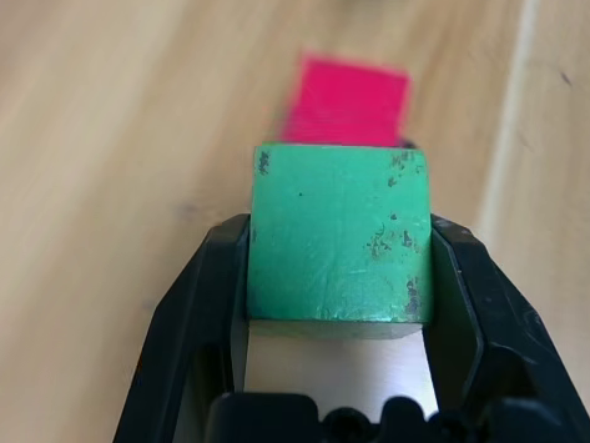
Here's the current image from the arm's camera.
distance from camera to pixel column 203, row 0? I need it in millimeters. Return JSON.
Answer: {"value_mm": 246}
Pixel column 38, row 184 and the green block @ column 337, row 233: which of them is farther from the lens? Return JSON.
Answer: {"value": "pixel column 38, row 184"}
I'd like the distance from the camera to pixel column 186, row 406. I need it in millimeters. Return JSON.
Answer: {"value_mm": 72}
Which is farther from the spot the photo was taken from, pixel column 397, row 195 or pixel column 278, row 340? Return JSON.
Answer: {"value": "pixel column 278, row 340"}
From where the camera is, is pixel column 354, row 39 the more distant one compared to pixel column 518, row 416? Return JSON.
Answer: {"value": true}
